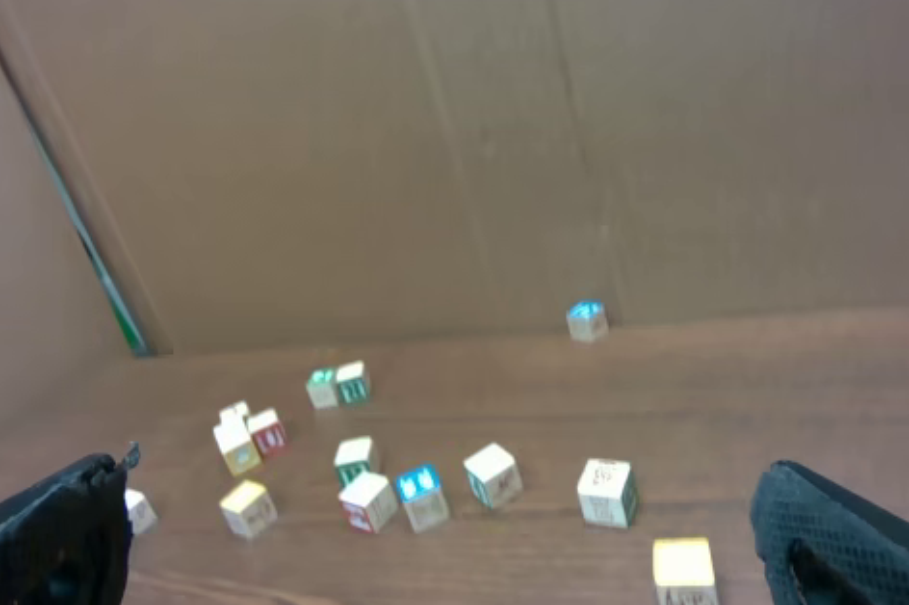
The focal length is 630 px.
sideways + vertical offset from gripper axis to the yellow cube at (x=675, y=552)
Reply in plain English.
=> Shift 123 mm to the right and 226 mm down.
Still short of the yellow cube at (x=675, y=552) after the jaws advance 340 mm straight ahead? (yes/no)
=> no
